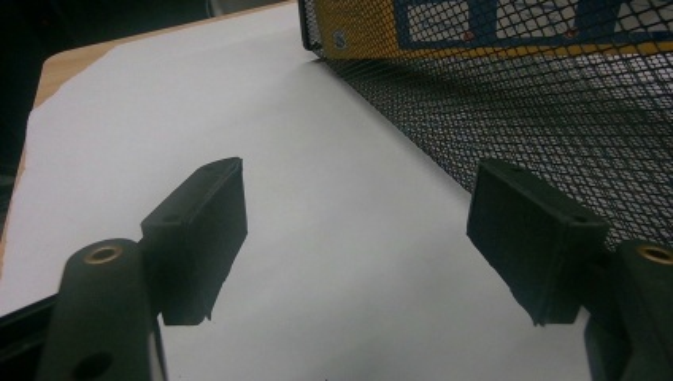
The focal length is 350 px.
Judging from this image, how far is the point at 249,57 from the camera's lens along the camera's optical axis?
32.6 cm

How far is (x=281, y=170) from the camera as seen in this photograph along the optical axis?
210mm

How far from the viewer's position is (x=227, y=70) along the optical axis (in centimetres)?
30.9

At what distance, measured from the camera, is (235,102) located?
0.27 m

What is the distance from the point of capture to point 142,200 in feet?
0.65

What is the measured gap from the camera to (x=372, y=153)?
0.22m

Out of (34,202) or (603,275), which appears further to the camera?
(34,202)

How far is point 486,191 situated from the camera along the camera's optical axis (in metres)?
0.10

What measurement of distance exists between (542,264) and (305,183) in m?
0.14

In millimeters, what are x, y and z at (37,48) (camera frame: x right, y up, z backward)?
(-921, 438, -1053)

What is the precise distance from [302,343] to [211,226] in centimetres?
7.6

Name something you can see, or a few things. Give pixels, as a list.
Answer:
- holder [556,119]

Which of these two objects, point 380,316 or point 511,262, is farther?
point 380,316

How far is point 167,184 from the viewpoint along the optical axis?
0.21m

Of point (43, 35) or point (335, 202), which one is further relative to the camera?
point (43, 35)

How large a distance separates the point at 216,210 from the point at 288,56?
0.27 meters

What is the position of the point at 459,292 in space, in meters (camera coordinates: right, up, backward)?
(0.053, -0.044, -0.148)
